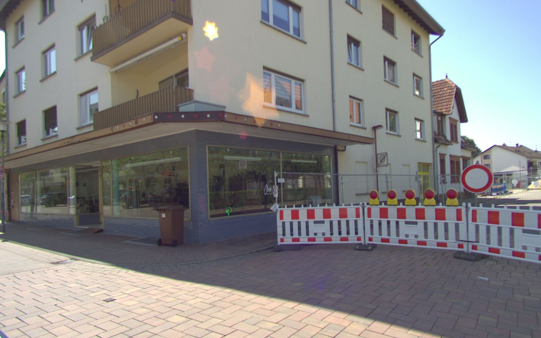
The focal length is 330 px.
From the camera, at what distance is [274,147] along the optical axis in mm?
11506

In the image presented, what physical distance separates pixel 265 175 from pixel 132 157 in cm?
784

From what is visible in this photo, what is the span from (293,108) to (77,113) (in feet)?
29.6

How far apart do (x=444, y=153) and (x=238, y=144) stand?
2033 centimetres

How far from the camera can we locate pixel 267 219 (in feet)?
36.2

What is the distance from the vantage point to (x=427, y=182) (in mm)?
23309

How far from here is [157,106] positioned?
9.34 m

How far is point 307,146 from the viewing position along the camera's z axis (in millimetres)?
12933

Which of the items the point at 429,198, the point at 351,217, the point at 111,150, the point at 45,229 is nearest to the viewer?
the point at 351,217

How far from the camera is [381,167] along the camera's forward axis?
17434 mm

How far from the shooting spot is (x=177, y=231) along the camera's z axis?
8776 mm

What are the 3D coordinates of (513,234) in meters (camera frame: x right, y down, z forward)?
(7.05, 1.87, 9.67)

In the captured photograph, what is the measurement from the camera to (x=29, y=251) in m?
9.36

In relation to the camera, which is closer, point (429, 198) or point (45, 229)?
point (45, 229)

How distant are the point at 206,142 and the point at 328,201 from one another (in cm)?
664

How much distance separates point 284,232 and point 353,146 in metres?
6.75

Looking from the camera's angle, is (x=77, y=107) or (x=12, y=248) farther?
(x=77, y=107)

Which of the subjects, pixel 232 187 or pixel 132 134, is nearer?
pixel 132 134

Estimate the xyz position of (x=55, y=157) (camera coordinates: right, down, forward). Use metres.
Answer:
(-9.79, -0.50, 14.85)

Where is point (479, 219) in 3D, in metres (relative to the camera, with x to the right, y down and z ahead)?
(4.18, 0.97, 6.63)

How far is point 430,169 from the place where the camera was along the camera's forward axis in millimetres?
23379

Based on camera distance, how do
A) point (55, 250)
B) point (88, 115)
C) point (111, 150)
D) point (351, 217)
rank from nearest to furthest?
point (351, 217)
point (55, 250)
point (111, 150)
point (88, 115)

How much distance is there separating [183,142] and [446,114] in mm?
22542
